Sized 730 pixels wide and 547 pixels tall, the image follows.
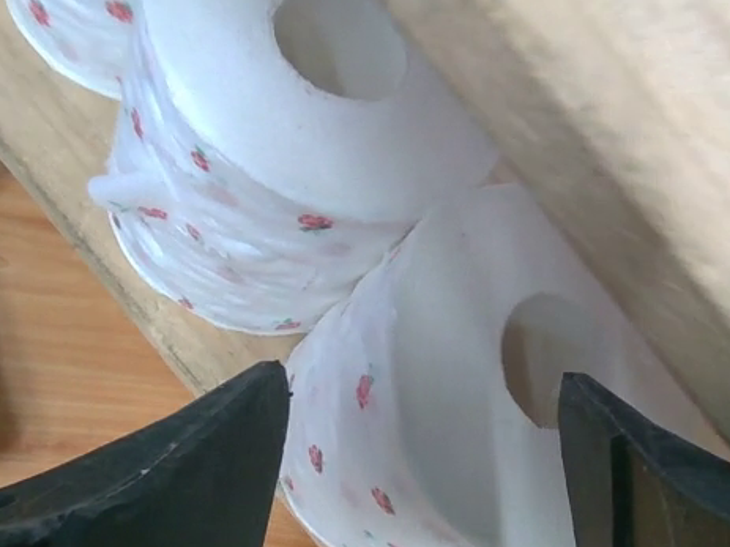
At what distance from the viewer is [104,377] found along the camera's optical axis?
0.456 meters

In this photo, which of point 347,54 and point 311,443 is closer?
point 347,54

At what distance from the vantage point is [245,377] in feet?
0.445

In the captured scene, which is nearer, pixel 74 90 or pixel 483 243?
pixel 483 243

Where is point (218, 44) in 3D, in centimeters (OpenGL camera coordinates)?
(-3.6, 5.6, -17.5)

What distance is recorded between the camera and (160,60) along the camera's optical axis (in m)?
0.170

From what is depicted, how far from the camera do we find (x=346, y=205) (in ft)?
0.574

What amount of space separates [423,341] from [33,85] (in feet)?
0.649

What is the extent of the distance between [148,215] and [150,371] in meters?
0.272

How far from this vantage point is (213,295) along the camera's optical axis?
9.58 inches

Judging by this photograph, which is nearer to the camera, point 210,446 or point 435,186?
point 210,446

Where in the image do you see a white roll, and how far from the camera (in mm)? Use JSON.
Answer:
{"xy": [417, 320], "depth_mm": 170}

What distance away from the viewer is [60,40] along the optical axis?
26.6 cm

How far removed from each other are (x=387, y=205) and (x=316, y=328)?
0.256 ft

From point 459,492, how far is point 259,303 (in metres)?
0.107

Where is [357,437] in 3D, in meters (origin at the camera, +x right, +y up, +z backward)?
(-0.002, -0.045, -0.185)

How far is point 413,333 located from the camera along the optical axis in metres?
0.170

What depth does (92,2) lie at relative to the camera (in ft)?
0.792
